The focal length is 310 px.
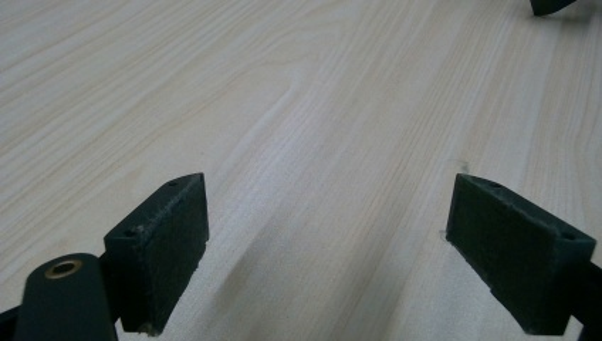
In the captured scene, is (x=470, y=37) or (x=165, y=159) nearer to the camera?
(x=165, y=159)

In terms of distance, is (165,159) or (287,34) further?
(287,34)

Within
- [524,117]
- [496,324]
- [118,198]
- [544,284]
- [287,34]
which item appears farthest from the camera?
[287,34]

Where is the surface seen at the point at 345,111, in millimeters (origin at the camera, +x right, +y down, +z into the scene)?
(24, -31, 163)

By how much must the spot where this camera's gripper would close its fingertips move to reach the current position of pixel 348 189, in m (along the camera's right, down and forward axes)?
(0.012, 0.001, 0.026)

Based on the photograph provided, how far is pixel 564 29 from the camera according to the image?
0.209m

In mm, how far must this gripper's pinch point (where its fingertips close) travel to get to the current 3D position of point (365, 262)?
34

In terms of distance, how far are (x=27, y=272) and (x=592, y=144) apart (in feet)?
0.860

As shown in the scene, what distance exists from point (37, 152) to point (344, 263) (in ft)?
0.491

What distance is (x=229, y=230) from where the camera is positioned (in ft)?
0.418

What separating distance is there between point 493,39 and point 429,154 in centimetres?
11.3

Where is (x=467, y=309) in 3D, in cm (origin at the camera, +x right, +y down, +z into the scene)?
(6.2, 5.2, 11.5)

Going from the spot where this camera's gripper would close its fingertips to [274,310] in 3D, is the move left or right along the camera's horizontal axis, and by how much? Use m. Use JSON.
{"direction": "left", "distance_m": 0.019}

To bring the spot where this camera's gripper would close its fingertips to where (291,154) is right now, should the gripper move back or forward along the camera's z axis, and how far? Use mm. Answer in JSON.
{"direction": "forward", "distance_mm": 35}

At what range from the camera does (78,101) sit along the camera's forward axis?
16.1 centimetres

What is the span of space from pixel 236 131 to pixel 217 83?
0.037m

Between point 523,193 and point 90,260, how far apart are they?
165 mm

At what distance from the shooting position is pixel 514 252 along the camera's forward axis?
0.071 m

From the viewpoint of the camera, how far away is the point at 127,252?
0.062 meters

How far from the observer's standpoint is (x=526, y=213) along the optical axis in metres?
0.069

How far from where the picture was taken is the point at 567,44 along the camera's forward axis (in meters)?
0.200

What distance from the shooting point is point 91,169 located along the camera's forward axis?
0.459ft

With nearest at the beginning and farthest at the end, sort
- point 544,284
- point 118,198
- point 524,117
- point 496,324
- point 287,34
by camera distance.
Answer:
point 544,284
point 496,324
point 118,198
point 524,117
point 287,34

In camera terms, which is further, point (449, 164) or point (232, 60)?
point (232, 60)

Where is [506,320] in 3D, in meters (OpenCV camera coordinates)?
(0.076, 0.055, 0.113)

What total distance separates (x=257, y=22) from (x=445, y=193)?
15.6 cm

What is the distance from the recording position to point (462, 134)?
6.22 inches
